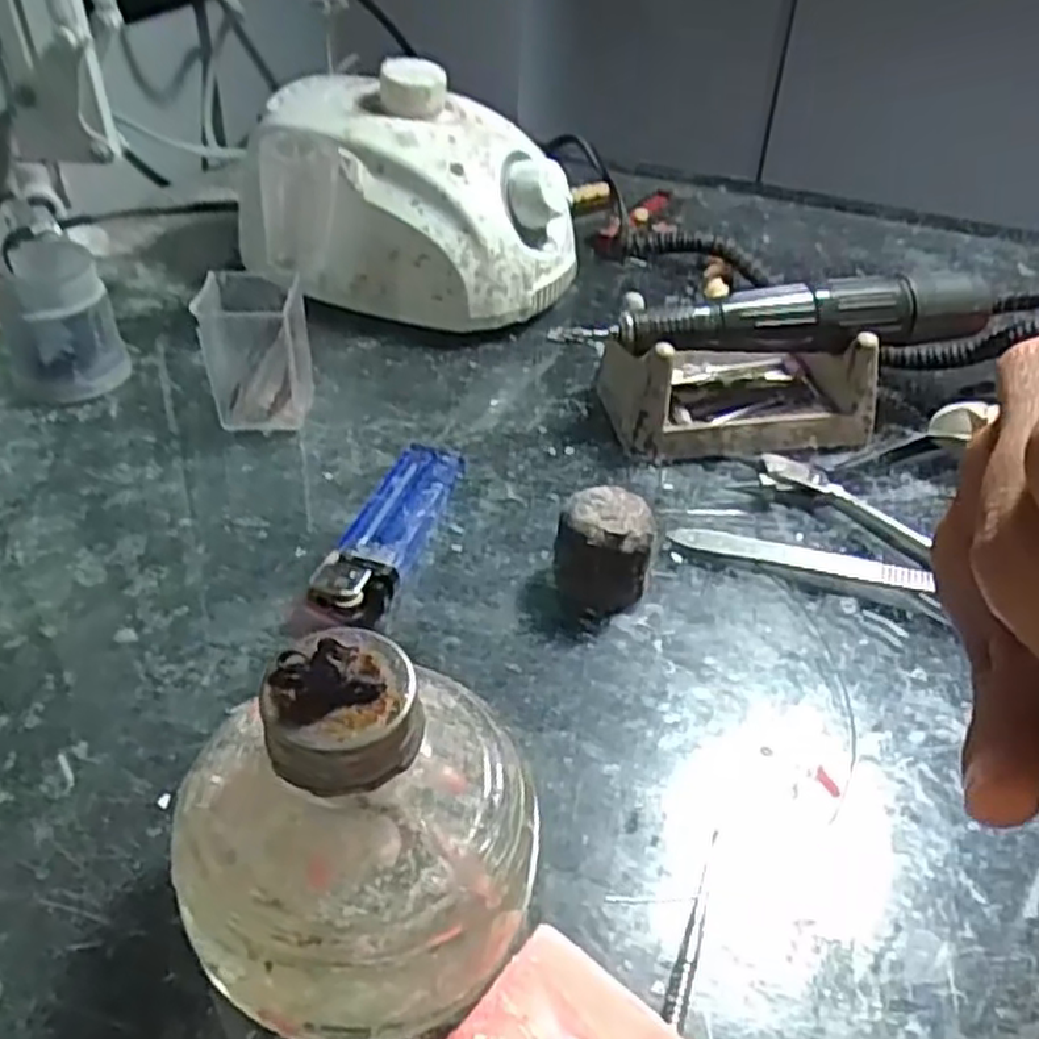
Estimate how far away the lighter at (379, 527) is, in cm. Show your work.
Opposite edges: (442, 449), (333, 620)
Physical size ≈ 6.8 cm
Size in pixels = √((442 - 333)² + (620 - 449)²) = 203 px
Focal length ≈ 940 px
Distance from the camera = focal length · physical size / size in pixels = 940 · 6.8 / 203 = 31.5 cm
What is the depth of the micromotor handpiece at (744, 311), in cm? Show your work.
Opposite edges: (548, 339), (991, 295)
Physical size ≈ 17.0 cm
Size in pixels = √((991 - 548)² + (339 - 295)²) = 445 px
Distance from the camera = focal length · physical size / size in pixels = 940 · 17.0 / 445 = 35.9 cm
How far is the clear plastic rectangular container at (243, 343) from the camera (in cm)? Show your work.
Opposite edges: (245, 272), (245, 430)
Physical size ≈ 6.1 cm
Size in pixels = 430 - 272 = 158 px
Distance from the camera = focal length · physical size / size in pixels = 940 · 6.1 / 158 = 36.3 cm
